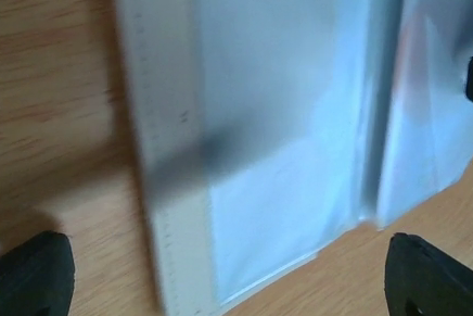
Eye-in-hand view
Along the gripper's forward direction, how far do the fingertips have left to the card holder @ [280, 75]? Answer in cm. 3.2
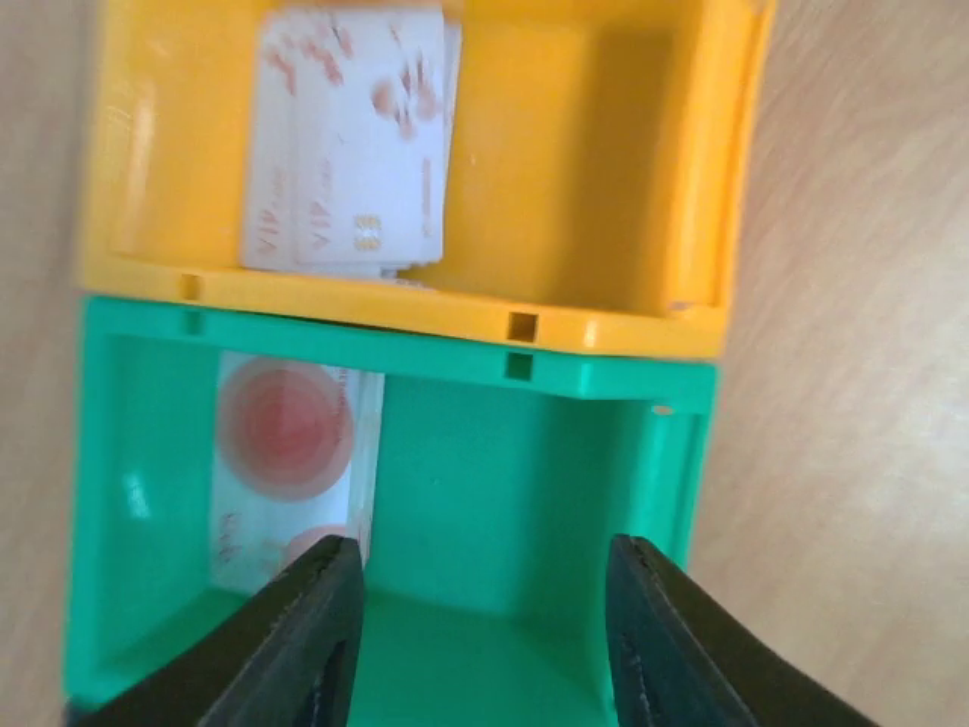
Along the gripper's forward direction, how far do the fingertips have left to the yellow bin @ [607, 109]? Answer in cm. 15.3
